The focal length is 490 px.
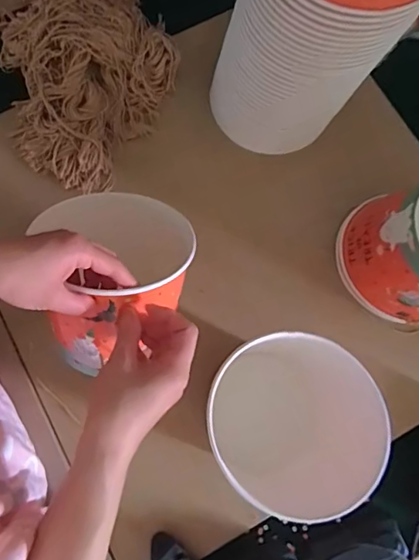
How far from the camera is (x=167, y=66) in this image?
2.035 feet

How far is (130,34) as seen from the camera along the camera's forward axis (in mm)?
578

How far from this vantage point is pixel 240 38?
513 millimetres

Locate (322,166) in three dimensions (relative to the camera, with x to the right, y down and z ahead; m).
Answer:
(0.137, -0.155, 0.652)

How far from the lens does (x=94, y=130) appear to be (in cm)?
59.4

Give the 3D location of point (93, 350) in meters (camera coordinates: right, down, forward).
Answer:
(-0.117, 0.064, 0.464)

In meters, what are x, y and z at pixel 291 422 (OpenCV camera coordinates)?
(0.086, 0.160, 0.612)

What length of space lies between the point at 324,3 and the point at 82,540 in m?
0.45

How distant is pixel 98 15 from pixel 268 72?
232 millimetres

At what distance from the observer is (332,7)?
0.41 m

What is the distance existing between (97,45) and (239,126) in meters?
0.20

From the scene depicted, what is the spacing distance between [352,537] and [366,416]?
13.0 centimetres

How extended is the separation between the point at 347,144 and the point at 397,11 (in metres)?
0.24

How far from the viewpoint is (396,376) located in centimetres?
64.2

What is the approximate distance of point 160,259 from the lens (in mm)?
493

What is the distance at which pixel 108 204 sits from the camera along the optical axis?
502 millimetres

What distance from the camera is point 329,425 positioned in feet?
1.98

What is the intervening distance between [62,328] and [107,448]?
0.493ft
